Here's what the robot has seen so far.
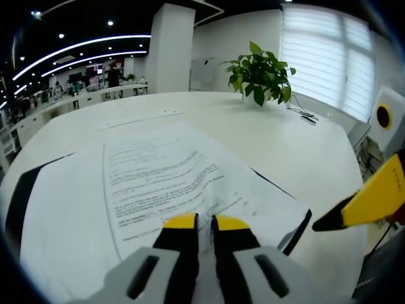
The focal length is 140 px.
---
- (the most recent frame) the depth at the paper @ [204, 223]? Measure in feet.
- 0.4 feet.
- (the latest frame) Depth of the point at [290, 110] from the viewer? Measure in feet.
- 2.7 feet.
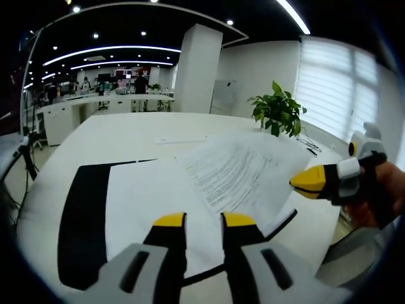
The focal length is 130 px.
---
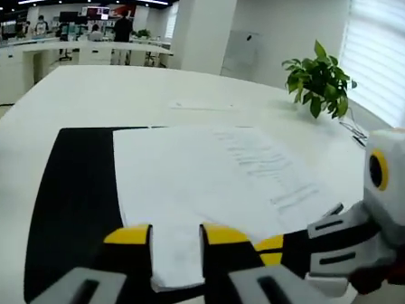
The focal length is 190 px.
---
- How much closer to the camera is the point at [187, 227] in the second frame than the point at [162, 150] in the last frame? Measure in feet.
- 0.4 feet.
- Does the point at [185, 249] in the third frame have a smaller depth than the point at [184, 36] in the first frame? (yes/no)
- Yes.
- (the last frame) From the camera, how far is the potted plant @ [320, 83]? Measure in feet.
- 2.3 feet.
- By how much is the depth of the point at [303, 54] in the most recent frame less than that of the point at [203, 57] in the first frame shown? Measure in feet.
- 2.4 feet.
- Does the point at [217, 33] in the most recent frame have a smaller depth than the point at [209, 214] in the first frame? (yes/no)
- No.
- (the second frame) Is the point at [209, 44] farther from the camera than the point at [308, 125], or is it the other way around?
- The point at [209, 44].
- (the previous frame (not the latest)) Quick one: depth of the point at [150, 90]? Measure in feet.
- 14.8 feet.
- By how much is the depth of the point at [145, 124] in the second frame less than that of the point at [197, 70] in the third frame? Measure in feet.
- 7.0 feet.
